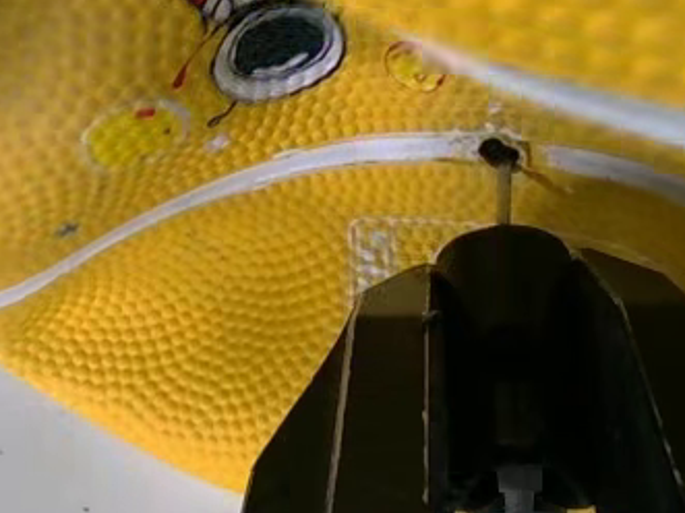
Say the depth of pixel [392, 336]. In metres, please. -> 0.077
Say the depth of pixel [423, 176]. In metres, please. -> 0.112
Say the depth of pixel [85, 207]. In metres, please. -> 0.112
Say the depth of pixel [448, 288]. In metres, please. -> 0.091
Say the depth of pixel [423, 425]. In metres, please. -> 0.067
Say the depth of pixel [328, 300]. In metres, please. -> 0.121
